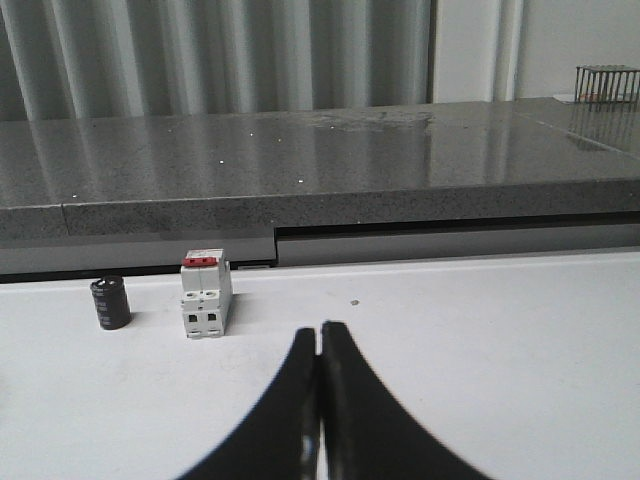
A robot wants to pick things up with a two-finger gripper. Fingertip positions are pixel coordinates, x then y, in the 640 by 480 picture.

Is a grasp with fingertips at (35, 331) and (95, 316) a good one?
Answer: No

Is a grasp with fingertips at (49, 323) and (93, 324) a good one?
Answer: No

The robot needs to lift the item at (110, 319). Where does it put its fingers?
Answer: [[85, 316], [140, 302]]

